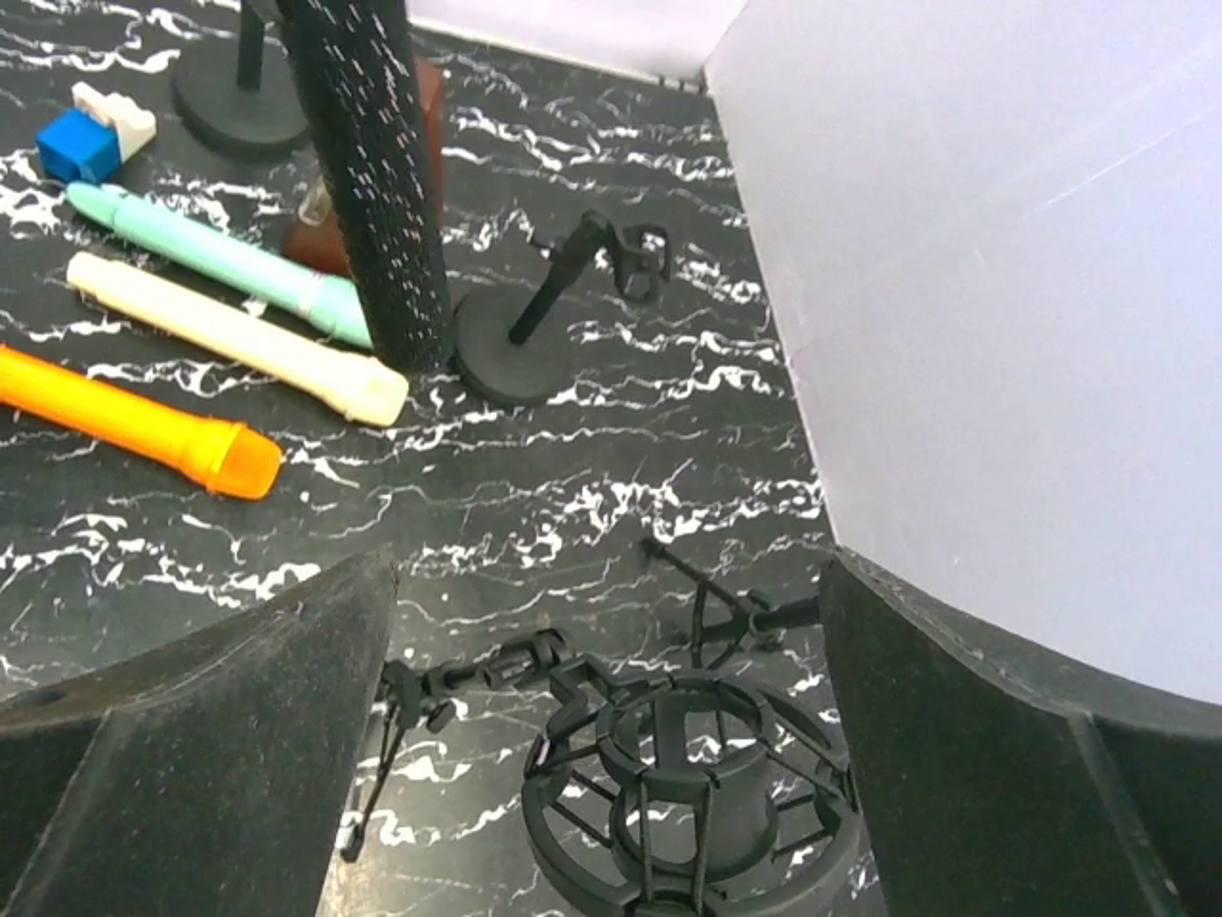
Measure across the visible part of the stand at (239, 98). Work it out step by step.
Real size ≈ 10.9 cm
Edges: (205, 40), (273, 155)
Size in pixels = √((273 - 205)² + (155 - 40)²) = 134 px
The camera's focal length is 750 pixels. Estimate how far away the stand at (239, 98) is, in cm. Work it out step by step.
Depth = focal length × real size / size in pixels = 750 × 10.9 / 134 = 61.0 cm
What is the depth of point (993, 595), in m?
0.636
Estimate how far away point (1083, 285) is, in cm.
56.4
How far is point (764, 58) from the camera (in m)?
0.841
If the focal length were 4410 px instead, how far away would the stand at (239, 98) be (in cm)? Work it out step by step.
Depth = focal length × real size / size in pixels = 4410 × 10.9 / 134 = 358.7 cm
